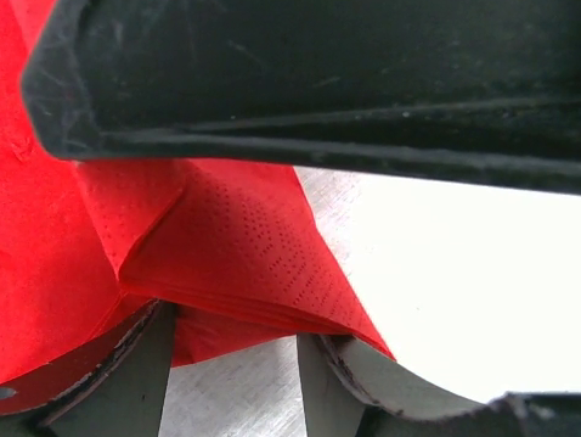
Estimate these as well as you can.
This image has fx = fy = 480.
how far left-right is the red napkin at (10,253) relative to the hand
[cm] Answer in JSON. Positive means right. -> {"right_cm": -7}
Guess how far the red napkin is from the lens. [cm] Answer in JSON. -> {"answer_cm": 14}
